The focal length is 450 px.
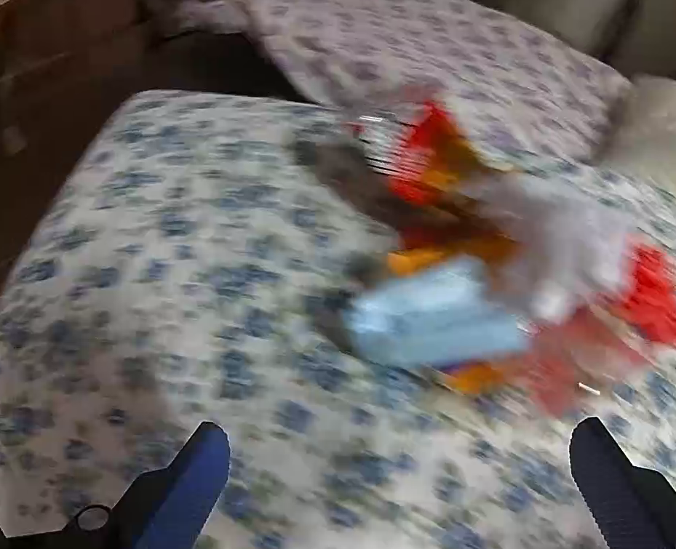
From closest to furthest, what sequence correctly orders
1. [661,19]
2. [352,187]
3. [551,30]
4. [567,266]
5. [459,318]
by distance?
[567,266] < [459,318] < [352,187] < [661,19] < [551,30]

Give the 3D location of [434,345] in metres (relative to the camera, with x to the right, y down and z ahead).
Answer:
(0.039, 0.028, 0.177)

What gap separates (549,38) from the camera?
3.231 feet

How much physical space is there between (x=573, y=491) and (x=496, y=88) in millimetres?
784

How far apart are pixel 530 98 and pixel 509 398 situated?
76.2 cm

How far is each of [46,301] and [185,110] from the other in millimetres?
169

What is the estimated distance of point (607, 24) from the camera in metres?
0.952

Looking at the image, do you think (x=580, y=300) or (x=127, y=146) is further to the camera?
(x=127, y=146)

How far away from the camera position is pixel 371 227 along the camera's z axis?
25.6cm

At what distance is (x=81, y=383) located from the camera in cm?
18.2

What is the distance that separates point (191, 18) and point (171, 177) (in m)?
0.978

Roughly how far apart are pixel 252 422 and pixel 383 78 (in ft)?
2.063

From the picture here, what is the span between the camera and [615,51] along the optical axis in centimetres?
107.5

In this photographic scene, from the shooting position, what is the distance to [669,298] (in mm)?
168

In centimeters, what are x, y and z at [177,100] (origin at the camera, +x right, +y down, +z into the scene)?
(-12.6, -13.3, 31.0)

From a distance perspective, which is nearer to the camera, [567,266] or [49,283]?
[567,266]

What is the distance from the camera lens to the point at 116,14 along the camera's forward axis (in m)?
1.579

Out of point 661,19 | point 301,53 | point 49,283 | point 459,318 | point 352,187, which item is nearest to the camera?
point 459,318

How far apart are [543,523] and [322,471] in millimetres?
101

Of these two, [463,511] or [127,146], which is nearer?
[463,511]

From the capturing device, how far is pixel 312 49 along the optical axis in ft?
2.495

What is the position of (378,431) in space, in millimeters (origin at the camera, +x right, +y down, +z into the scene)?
(16, 68, 185)

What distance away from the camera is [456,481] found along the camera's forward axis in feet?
0.567
